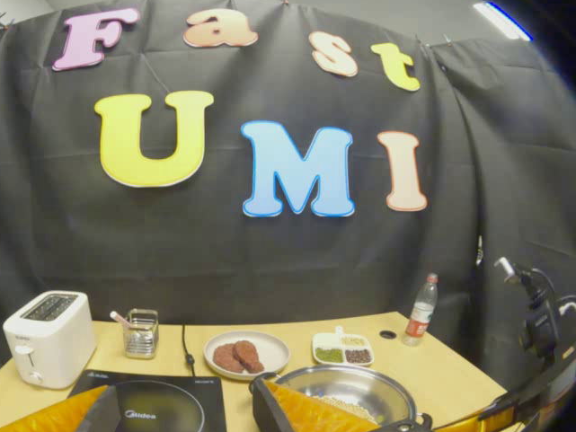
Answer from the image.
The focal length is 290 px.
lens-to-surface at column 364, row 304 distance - 100 centimetres.
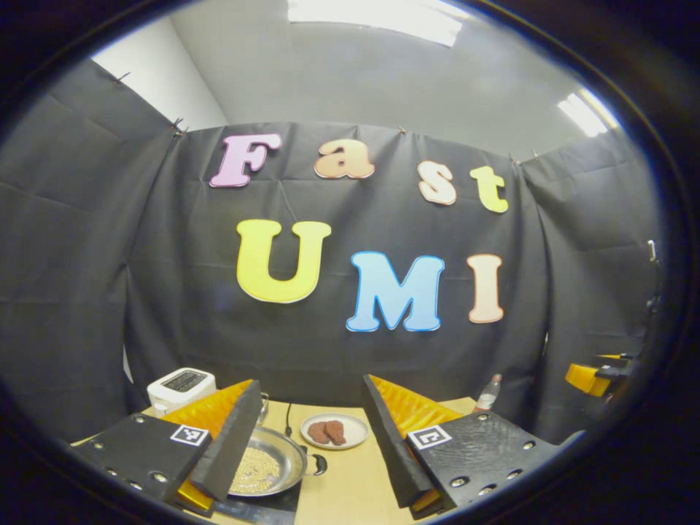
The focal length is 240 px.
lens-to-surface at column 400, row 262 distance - 85 centimetres.
